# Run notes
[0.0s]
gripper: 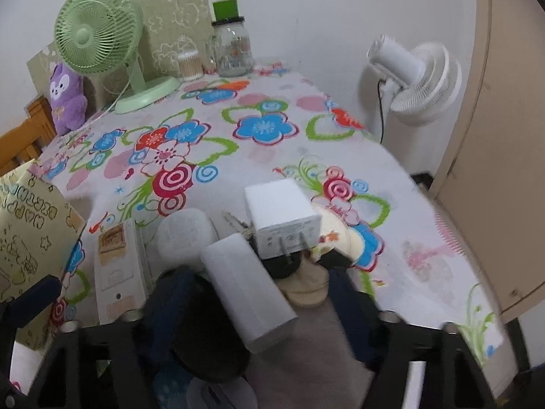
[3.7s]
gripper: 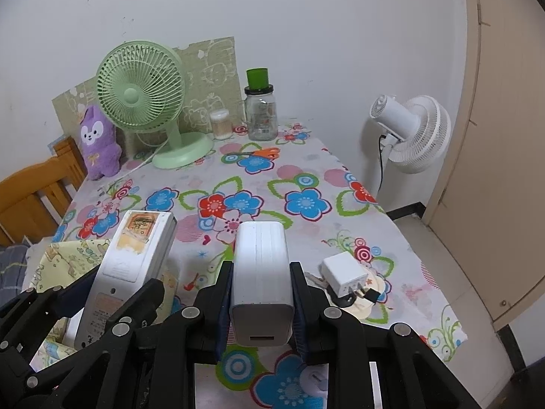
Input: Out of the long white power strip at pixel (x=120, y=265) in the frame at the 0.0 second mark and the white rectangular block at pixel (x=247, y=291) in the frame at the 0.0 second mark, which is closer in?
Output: The white rectangular block
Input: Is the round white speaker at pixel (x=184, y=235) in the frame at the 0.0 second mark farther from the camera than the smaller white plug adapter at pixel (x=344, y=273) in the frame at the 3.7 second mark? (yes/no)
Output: No
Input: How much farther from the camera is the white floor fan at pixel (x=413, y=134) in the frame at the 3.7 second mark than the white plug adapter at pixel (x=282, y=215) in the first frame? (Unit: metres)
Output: 0.464 m
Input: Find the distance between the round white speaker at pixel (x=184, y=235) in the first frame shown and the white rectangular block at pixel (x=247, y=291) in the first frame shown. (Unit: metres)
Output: Roughly 0.075 m
